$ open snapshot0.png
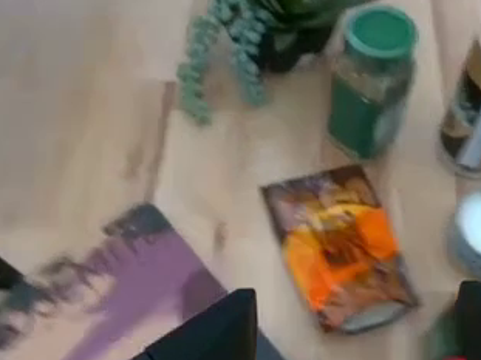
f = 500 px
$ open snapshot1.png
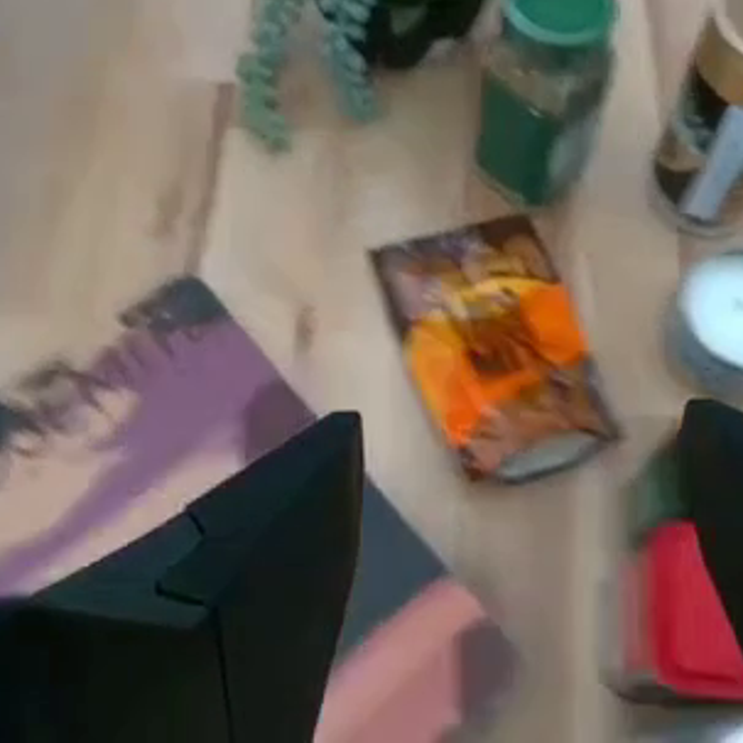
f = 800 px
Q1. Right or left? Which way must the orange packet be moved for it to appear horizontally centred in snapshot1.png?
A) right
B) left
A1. B) left

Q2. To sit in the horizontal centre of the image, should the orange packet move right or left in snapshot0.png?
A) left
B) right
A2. A) left

